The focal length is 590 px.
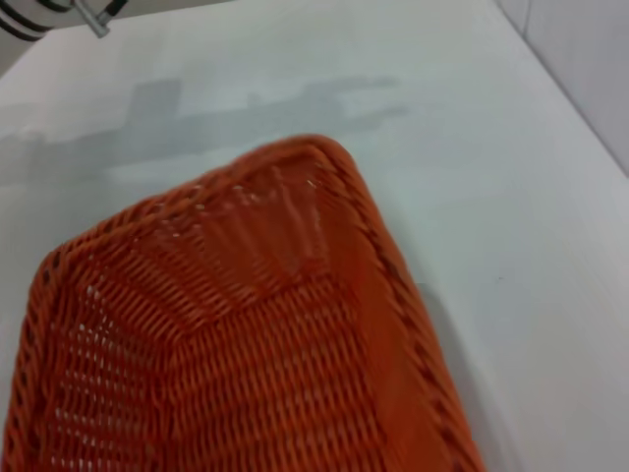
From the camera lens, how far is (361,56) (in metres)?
0.635

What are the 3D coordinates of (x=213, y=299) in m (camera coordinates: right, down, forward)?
(-0.077, 0.044, 0.424)

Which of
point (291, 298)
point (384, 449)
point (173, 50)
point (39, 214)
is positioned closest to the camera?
point (384, 449)

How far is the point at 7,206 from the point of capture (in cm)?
55.9

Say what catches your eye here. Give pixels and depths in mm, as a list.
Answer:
- orange basket (245,344): 411 mm

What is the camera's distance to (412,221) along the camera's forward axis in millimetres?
472

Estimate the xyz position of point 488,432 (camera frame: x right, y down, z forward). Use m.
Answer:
(0.099, 0.115, 0.354)

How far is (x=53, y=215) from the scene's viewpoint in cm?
54.1

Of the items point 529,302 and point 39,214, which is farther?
point 39,214

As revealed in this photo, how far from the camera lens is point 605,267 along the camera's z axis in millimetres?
416

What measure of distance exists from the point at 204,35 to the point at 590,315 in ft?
1.753

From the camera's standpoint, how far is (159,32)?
0.732 metres

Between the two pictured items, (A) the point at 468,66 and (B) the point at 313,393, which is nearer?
(B) the point at 313,393

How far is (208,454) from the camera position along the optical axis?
14.22 inches

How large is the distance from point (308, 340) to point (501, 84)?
325 millimetres

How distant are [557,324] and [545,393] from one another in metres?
0.052

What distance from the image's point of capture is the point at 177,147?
579 millimetres

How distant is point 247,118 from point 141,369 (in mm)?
287
